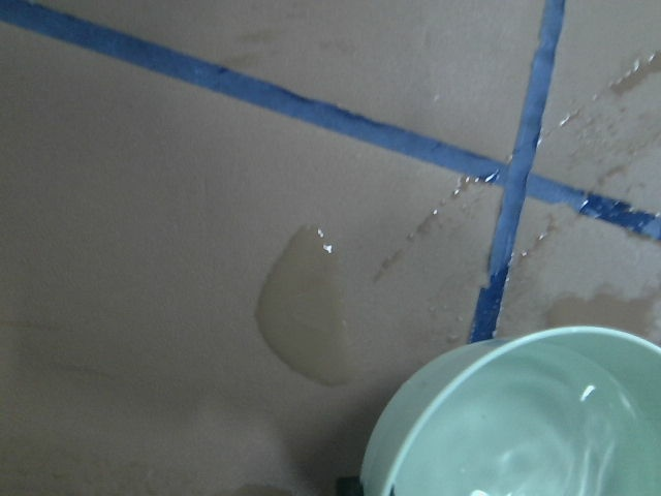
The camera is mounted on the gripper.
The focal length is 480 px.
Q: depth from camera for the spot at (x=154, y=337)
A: About 16.9 centimeters.
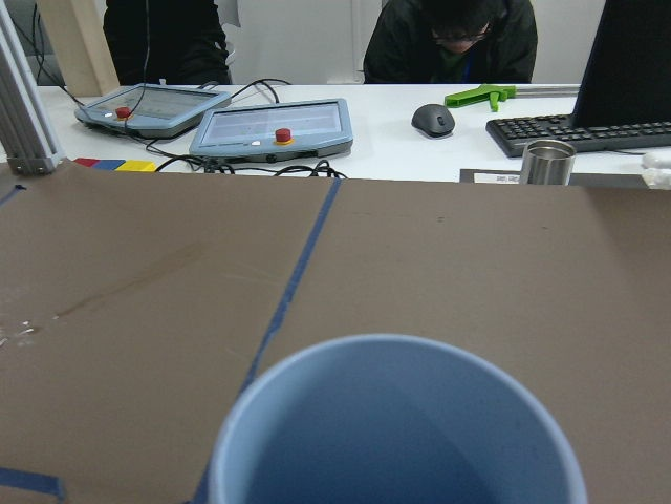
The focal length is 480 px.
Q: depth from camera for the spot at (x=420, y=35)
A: About 128.3 centimeters.
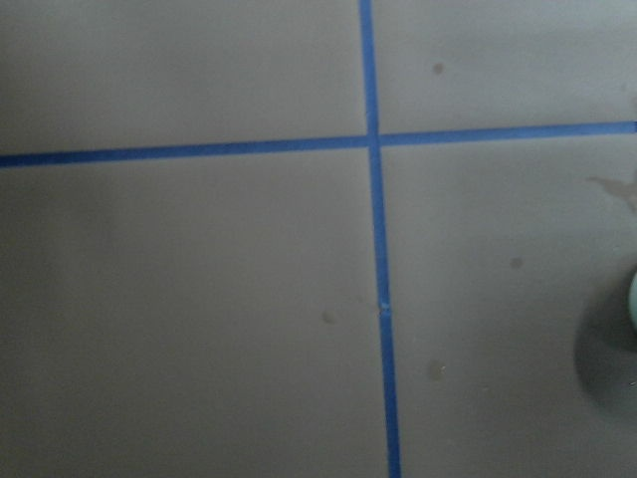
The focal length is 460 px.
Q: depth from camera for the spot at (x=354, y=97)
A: About 36.4 centimeters.
